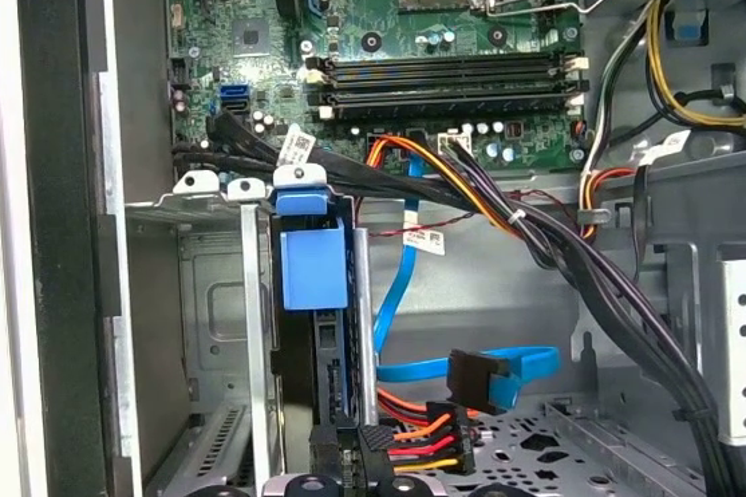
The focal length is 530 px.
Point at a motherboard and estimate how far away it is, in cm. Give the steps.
Location: (346, 28)
Endpoints: (170, 44), (580, 44)
Apparent size = 580 − 170 = 410 px
True size ≈ 24.4 cm
Depth = focal length × true size ÷ apparent size = 530 × 24.4 ÷ 410 = 31.5 cm
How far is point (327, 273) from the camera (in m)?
0.176
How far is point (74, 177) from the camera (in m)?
0.159
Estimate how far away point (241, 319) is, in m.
0.330
